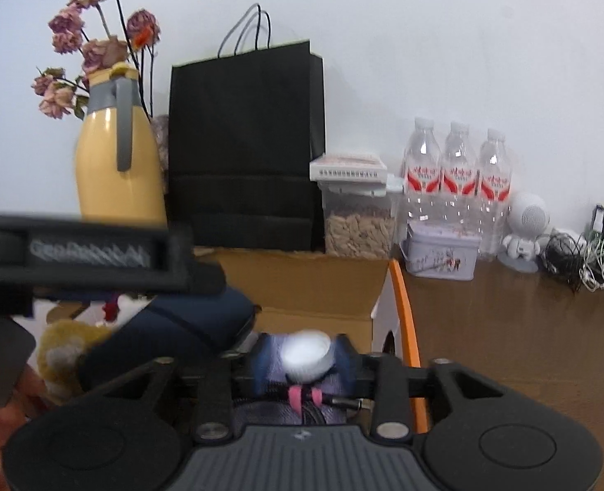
<question>Camera distance of point <289, 122>? Answer in cm. Number only.</question>
<answer>40.2</answer>
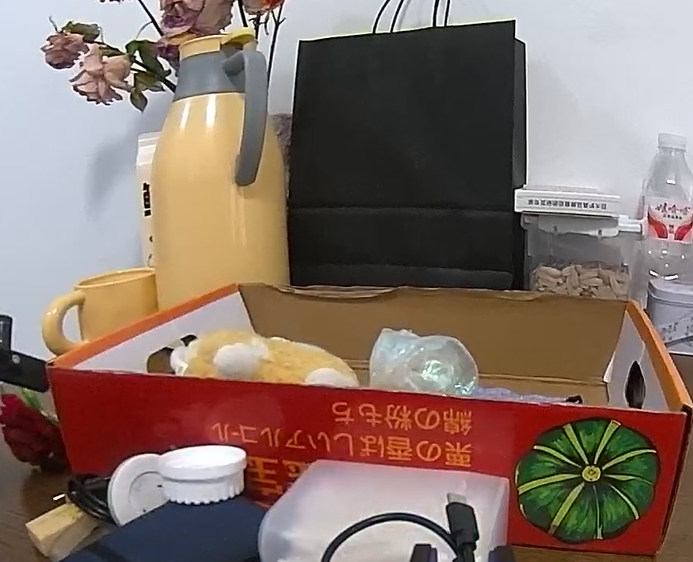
<question>Camera distance of point <226, 113>? Answer in cm. Number only.</question>
<answer>53.8</answer>
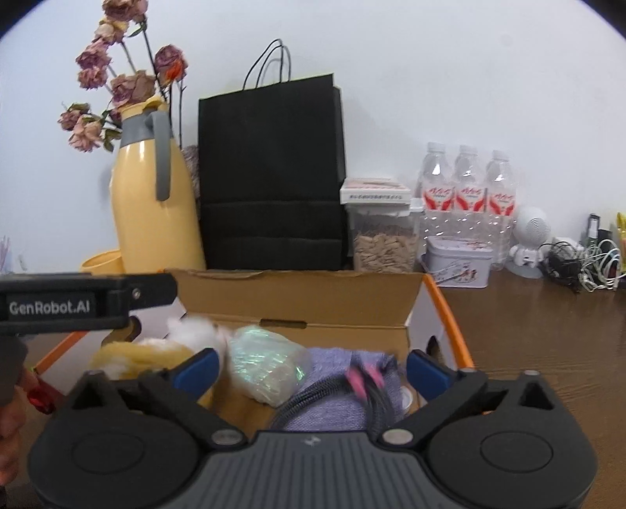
<question>Camera distance of point <140, 194>? Answer in cm. Number only.</question>
<answer>33.7</answer>
